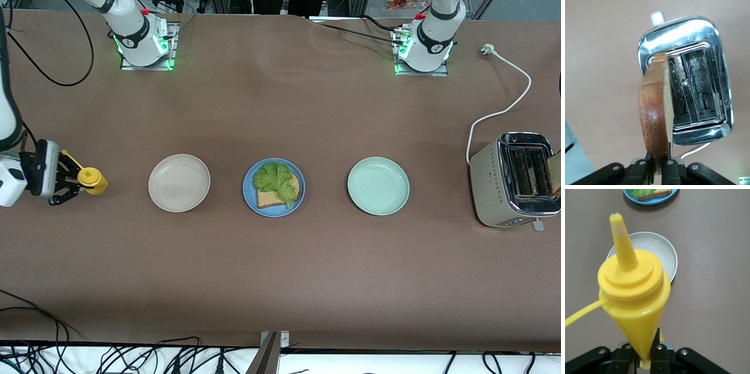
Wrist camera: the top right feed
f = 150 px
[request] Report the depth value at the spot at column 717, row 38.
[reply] The spot at column 717, row 38 appears at a camera distance of 24 centimeters.
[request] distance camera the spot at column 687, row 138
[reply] From the lens, the spot at column 687, row 138 is about 31 centimeters away.
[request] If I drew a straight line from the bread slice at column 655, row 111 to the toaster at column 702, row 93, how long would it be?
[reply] Between the bread slice at column 655, row 111 and the toaster at column 702, row 93, the distance is 18 centimeters.
